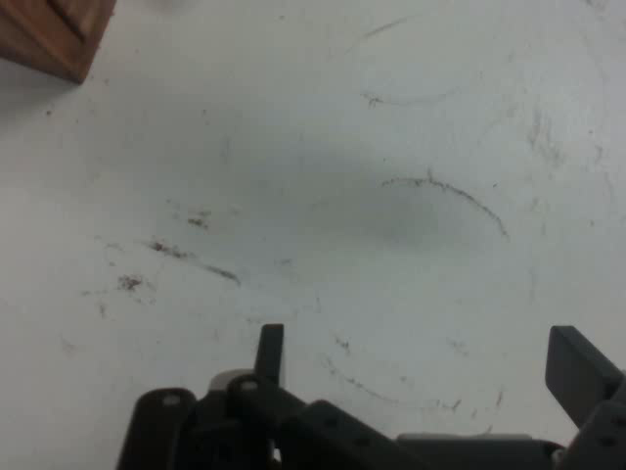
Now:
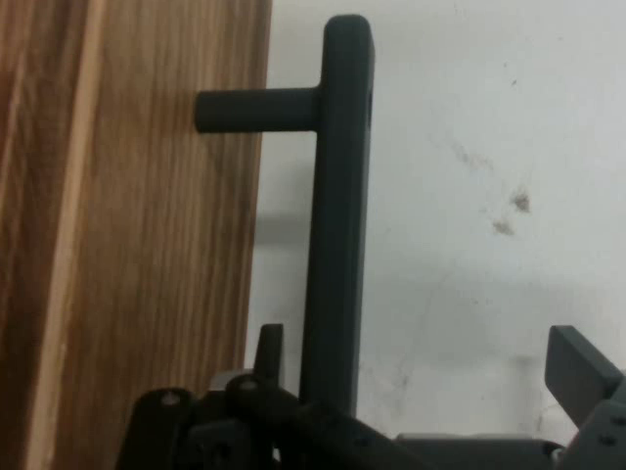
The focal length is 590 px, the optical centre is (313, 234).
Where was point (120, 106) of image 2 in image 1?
out of view
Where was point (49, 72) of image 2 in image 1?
out of view
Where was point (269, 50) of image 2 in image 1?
out of view
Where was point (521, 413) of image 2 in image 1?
out of view
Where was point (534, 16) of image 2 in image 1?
out of view
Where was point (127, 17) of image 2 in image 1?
out of view
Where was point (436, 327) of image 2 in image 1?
out of view
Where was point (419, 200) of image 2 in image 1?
out of view
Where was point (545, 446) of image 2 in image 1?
on the gripper
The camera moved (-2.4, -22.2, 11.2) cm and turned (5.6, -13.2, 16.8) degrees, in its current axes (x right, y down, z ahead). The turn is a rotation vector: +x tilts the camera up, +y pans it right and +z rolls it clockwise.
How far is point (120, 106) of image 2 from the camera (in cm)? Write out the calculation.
In image 1: out of view, so can't triangulate
Depth ~ 14.7 cm
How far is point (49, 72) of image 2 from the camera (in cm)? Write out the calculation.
In image 1: out of view, so can't triangulate
Depth ~ 12.8 cm
